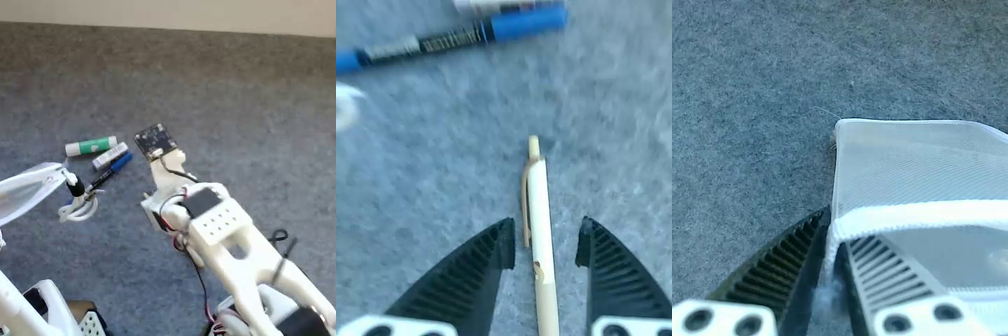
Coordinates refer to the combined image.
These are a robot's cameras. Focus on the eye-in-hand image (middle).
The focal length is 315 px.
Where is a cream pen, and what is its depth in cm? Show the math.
Pixel: (540, 237)
Opposite edges: (523, 237), (551, 235)
Size in the image = √((551 - 523)² + (237 - 235)²) = 28 px
Physical size ≈ 1.5 cm
Depth = focal length × physical size / size in the image = 315 × 1.5 / 28 = 16.9 cm
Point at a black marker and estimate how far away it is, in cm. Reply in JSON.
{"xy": [438, 42], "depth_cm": 17.3}
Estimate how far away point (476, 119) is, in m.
0.174
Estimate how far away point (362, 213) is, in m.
0.174
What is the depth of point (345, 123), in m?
0.176
